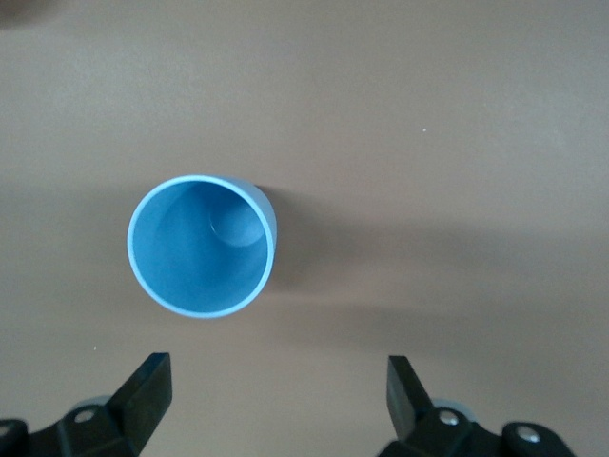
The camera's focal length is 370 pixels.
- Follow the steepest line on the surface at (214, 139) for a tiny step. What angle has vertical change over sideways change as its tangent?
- 0°
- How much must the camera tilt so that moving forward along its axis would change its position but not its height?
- 78°
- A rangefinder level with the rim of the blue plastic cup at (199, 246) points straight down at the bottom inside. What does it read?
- 10.3 centimeters
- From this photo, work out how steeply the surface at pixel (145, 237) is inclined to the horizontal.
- 86°
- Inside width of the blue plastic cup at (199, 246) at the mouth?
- 7.4 centimeters
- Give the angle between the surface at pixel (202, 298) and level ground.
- 87°
